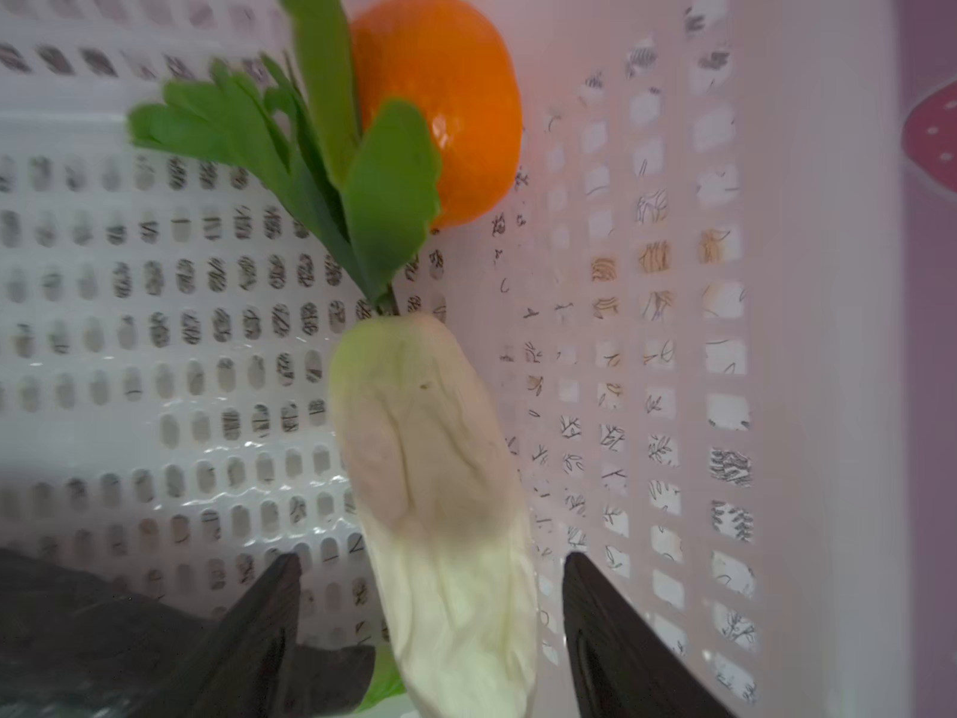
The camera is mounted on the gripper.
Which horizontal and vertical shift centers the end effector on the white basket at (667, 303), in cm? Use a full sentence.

Getting the TCP in line with the white basket at (667, 303) takes 5.4 centimeters right and 5.6 centimeters up.

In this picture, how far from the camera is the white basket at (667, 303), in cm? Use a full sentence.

The white basket at (667, 303) has a depth from the camera of 9.0 centimeters.

